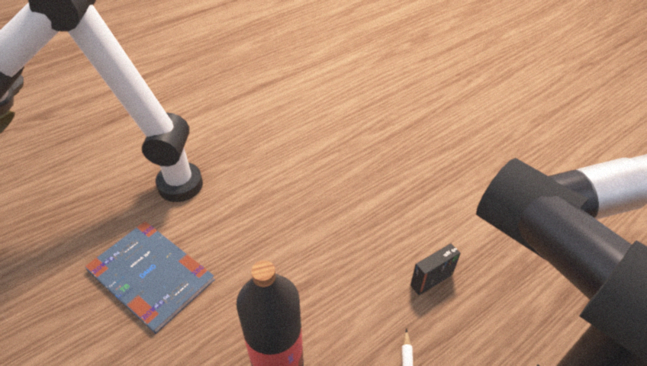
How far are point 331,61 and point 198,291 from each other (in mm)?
829

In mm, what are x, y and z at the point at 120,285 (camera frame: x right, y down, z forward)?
(-389, 197, 952)

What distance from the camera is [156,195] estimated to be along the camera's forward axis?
1.127m

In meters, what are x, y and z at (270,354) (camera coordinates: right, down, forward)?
(-0.077, 0.247, 0.715)

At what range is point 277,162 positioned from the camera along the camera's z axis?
1.199m

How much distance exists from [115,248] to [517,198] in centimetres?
77.9

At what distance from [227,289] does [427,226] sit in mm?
439

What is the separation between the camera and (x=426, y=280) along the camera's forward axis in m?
0.927

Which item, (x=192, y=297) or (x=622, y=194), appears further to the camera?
(x=192, y=297)

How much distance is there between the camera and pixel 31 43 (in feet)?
2.663

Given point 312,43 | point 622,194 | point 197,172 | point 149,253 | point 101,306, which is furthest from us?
point 312,43

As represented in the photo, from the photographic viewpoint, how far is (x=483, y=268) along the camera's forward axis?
1.000 metres

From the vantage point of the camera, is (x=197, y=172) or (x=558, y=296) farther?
(x=197, y=172)

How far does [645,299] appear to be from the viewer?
446 millimetres

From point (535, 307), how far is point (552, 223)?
42.7 centimetres

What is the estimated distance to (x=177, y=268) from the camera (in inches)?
38.54

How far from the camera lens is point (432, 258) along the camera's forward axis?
922 millimetres
